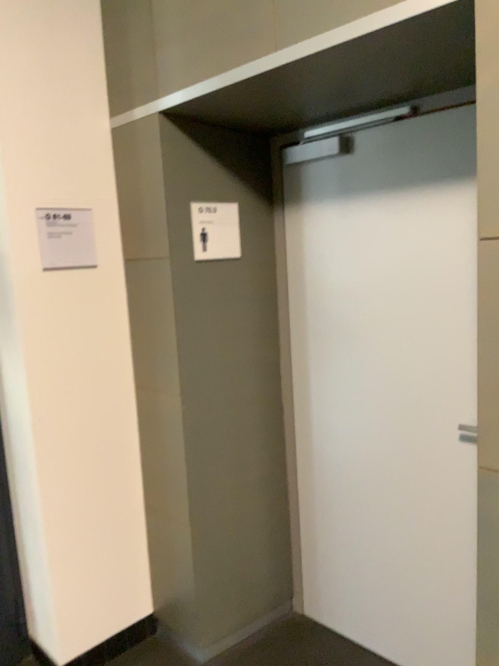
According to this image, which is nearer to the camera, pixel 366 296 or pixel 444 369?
pixel 444 369

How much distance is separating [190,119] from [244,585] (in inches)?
72.3

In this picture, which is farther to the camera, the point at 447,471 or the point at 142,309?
the point at 142,309

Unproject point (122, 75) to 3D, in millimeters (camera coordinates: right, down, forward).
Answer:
(-465, -921, 2059)

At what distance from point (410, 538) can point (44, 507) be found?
1.35 metres

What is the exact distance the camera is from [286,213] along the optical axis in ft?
7.35

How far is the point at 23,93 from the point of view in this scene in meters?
1.90

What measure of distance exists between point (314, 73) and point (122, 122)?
849mm

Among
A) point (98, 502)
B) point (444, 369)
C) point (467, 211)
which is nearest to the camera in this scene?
point (467, 211)

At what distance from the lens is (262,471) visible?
7.64ft

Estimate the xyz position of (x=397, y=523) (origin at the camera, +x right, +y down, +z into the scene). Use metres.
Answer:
(0.55, 0.72, 2.05)

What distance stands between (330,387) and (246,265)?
1.91 ft

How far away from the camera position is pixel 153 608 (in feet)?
7.79

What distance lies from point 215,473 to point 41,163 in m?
1.31

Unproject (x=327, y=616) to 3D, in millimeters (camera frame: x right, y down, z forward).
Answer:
(334, 1227, 2359)

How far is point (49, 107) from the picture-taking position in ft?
6.41

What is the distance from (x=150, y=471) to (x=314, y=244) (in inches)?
44.7

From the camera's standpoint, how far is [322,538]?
2.34 m

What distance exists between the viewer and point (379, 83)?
165cm

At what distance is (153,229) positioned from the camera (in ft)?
6.80

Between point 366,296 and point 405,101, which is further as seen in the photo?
point 366,296

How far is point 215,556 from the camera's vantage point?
220 cm

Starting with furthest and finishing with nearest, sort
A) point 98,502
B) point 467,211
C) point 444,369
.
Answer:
1. point 98,502
2. point 444,369
3. point 467,211
